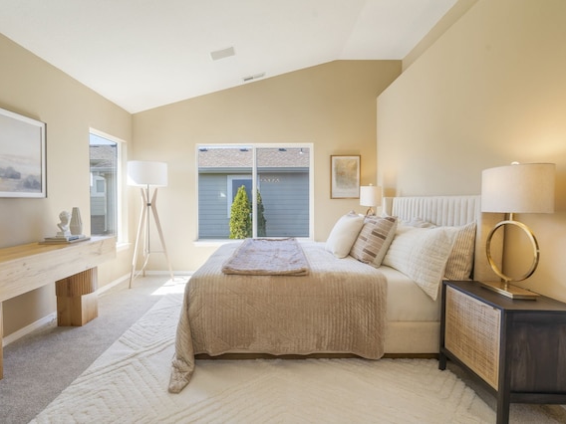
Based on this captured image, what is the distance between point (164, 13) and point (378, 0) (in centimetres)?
213

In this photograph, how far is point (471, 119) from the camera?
241cm

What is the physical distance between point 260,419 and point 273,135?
3.66 meters

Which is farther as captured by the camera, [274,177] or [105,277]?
[274,177]

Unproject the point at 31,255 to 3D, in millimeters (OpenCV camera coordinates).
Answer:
(-1790, 307, 1912)

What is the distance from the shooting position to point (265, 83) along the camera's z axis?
4.31 meters

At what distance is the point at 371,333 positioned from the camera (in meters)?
1.99

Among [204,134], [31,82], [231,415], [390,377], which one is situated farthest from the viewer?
[204,134]

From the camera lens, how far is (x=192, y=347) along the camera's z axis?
1.93 metres

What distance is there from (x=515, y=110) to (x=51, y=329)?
13.5 feet

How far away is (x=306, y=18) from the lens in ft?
9.76

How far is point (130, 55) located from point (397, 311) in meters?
3.39

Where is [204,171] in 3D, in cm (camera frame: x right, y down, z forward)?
(-126, -65, 444)

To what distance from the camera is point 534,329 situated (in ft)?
4.79

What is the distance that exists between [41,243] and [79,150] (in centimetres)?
123

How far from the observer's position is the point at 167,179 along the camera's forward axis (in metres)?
4.29

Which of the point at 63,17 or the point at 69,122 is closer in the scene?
the point at 63,17

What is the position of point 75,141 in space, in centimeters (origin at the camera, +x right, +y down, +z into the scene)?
(-232, -78, 302)

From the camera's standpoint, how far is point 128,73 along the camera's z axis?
10.2 feet

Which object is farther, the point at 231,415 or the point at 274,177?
the point at 274,177

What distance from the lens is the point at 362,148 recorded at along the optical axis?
4.40 m

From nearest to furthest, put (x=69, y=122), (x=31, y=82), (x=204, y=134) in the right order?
(x=31, y=82) < (x=69, y=122) < (x=204, y=134)

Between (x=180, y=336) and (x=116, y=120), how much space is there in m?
3.30
